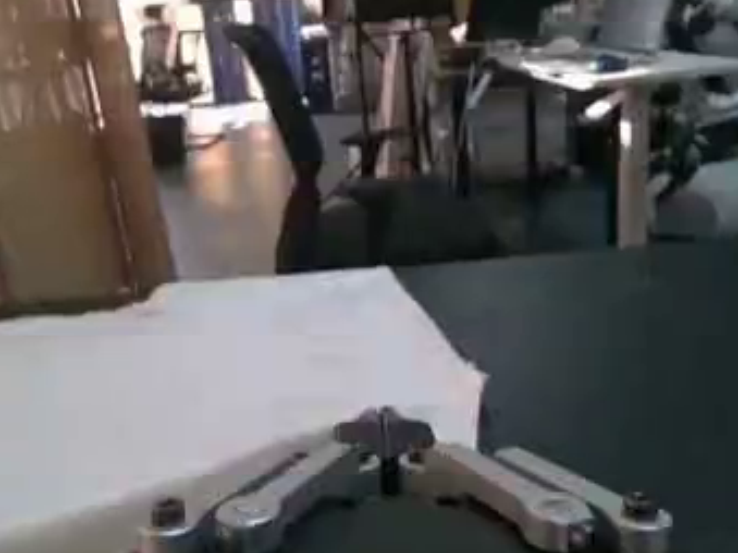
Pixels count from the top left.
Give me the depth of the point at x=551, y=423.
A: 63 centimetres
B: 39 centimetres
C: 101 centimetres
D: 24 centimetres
B
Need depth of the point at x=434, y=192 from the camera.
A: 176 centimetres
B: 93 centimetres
A
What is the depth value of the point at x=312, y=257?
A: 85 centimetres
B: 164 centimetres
B
